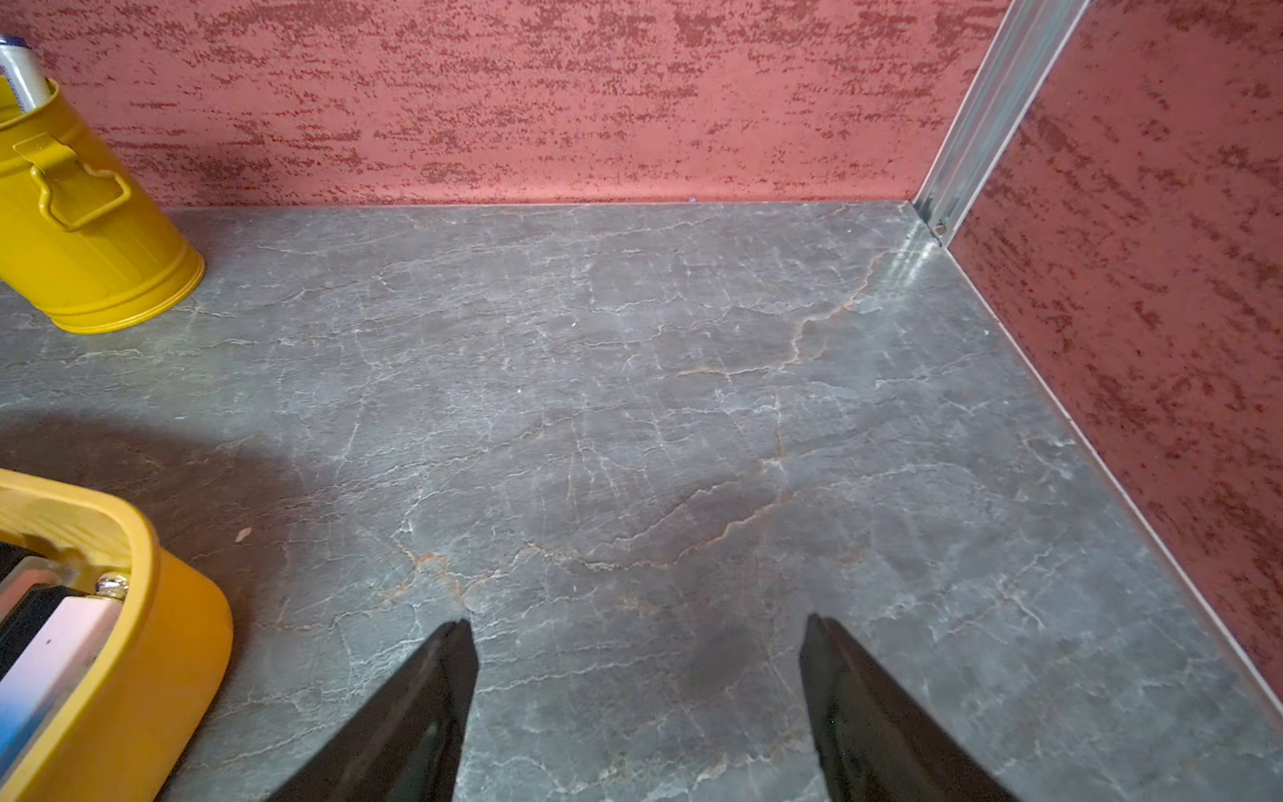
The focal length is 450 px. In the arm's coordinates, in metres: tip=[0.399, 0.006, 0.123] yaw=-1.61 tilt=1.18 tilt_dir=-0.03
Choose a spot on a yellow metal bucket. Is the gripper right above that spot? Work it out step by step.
Yellow metal bucket: at (100, 260)
Going straight down, the gripper lands at: (639, 727)
Offset right in the picture ≈ -0.339 m
Offset up in the picture ≈ 0.218 m
Picture right, in the arm's axes = (cos(yaw), sin(yaw)) = (cos(-1.61), sin(-1.61)) = (-0.039, -0.999)
Picture up, in the arm's axes = (-sin(yaw), cos(yaw)) = (0.999, -0.039)
Move = offset right × picture right + offset up × picture up = -0.339 × (-0.039, -0.999) + 0.218 × (0.999, -0.039) = (0.231, 0.330) m
Goal = tip + move = (0.399, 0.006) + (0.231, 0.330) = (0.630, 0.336) m
Length of the move = √(0.231² + 0.330²) = 0.403 m
Lined up (within 0.02 m)? 0.403 ≥ 0.02, so no
